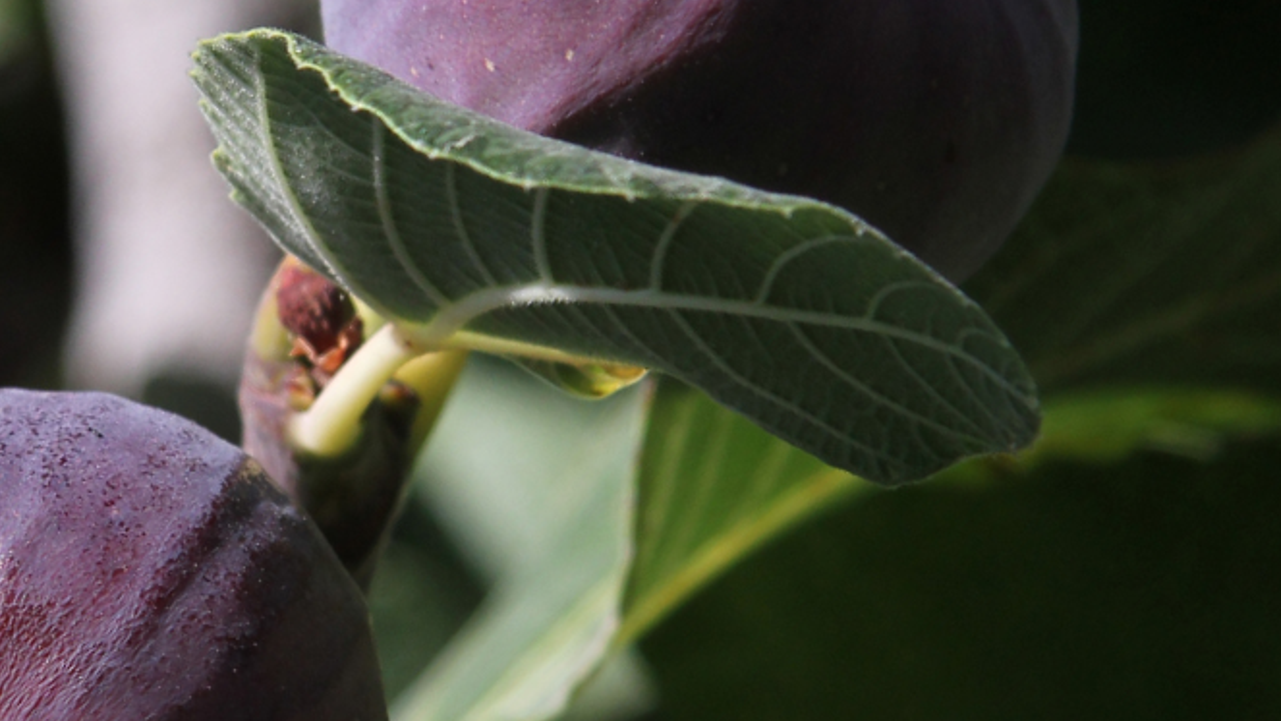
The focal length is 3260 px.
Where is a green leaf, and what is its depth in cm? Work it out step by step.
Position in the image: (613, 261)
Endpoints: (207, 111), (1036, 418)
Size in the image = sqrt((1036 - 207)^2 + (418 - 111)^2) = 884 px
True size: about 4.8 cm
Distance from the camera = focal length * true size / size in the image = 3260 * 4.8 / 884 = 17.7 cm
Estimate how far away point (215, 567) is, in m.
0.175
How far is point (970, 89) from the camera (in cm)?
18.1
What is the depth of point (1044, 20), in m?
0.188
